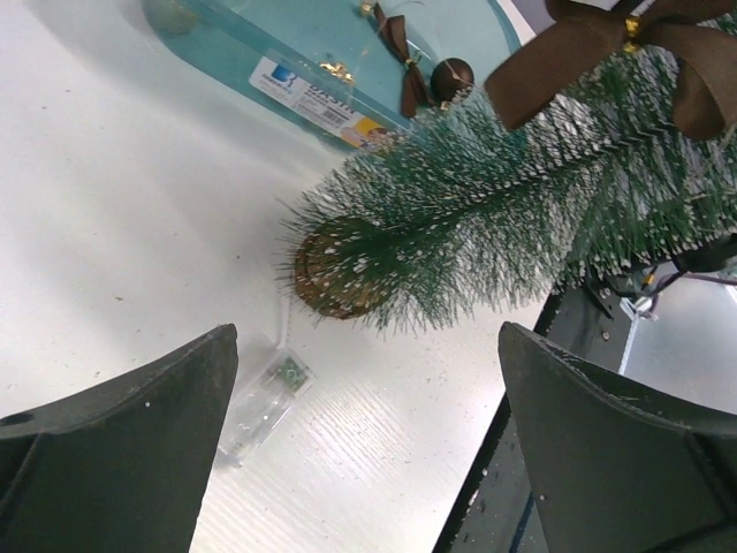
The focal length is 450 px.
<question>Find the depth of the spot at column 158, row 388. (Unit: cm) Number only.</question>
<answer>9.4</answer>
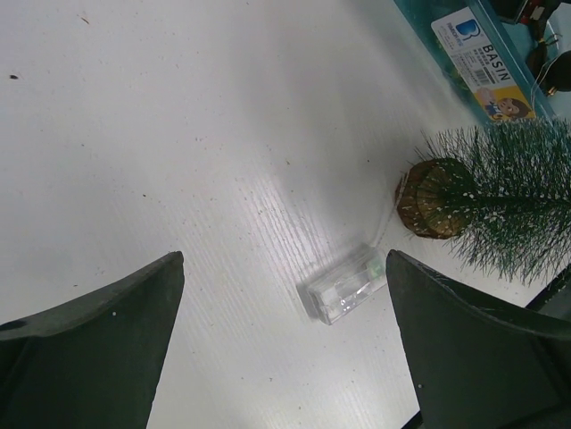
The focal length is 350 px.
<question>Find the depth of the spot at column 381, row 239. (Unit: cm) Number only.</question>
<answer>32.7</answer>
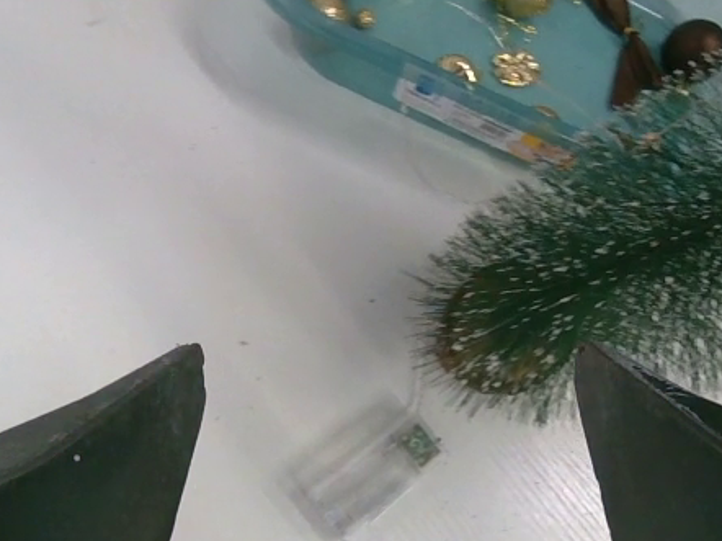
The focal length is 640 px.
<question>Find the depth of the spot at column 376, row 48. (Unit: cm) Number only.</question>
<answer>36.3</answer>
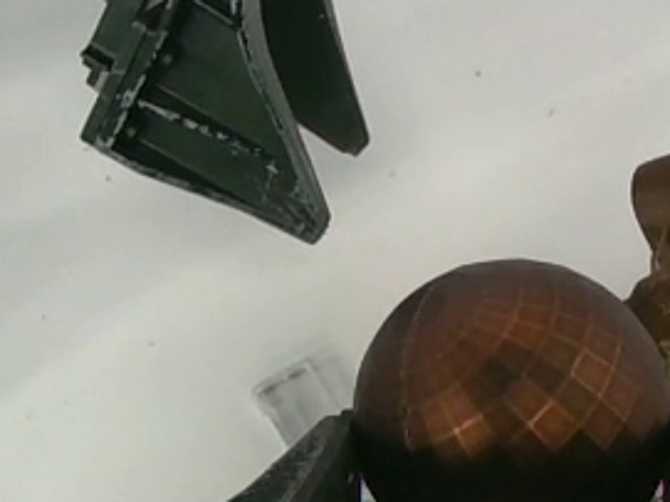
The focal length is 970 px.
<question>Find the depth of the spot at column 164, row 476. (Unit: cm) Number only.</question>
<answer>51.5</answer>
